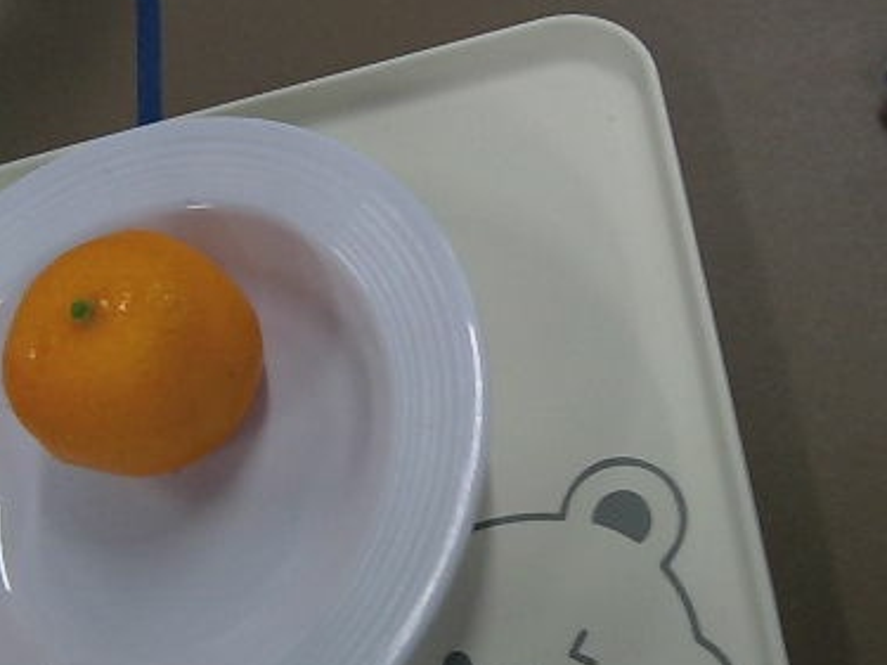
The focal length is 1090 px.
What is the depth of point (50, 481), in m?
0.324
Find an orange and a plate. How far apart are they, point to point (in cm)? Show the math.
Orange: pixel (136, 344), depth ~ 28.7 cm
Plate: pixel (76, 663), depth ~ 29.8 cm
Difference across the image ~ 9.0 cm
Depth difference = 29.8 - 28.7 = 1.1 cm
Distance = sqrt(difference across the image**2 + depth difference**2) = sqrt(9.0**2 + 1.1**2) = 9.1 cm
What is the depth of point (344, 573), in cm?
27.9
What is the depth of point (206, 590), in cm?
29.9
